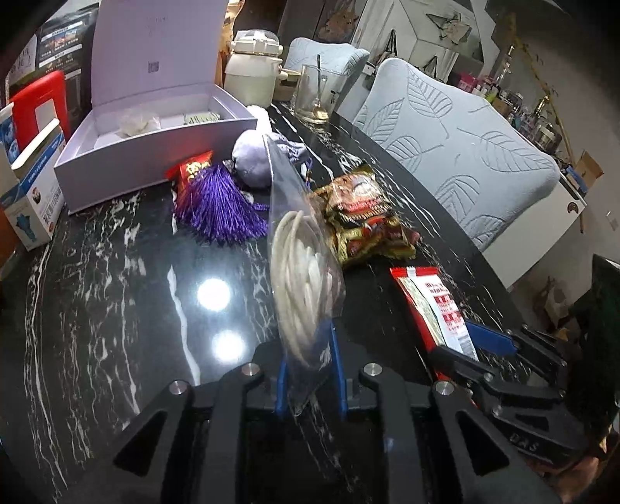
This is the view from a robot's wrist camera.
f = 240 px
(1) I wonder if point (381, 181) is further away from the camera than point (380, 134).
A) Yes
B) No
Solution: B
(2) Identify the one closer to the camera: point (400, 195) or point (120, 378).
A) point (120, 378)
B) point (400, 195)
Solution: A
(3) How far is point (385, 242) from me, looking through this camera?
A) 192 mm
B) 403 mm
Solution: A
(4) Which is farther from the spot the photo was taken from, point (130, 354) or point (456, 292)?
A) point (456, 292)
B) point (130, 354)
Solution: A
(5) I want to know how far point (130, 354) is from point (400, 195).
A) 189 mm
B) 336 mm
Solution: B
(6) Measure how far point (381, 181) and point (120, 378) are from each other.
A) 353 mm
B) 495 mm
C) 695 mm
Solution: A
